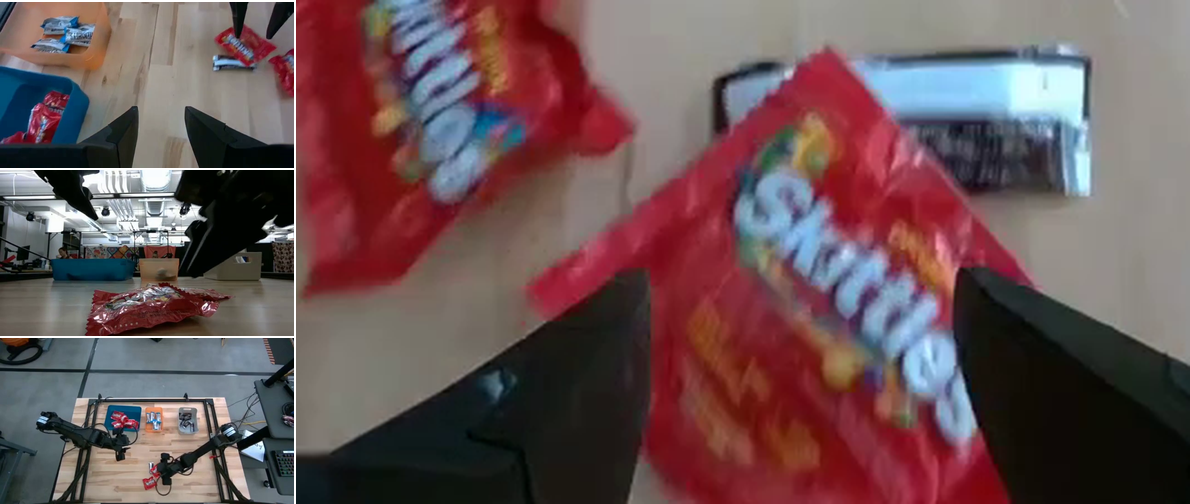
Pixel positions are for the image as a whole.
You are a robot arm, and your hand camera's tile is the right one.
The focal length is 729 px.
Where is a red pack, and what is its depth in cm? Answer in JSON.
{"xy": [823, 322], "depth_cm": 12.7}
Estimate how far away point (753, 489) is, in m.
0.121
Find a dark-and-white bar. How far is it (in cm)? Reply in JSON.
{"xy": [981, 121], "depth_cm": 13.6}
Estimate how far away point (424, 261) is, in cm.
13.9
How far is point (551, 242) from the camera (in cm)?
14.0
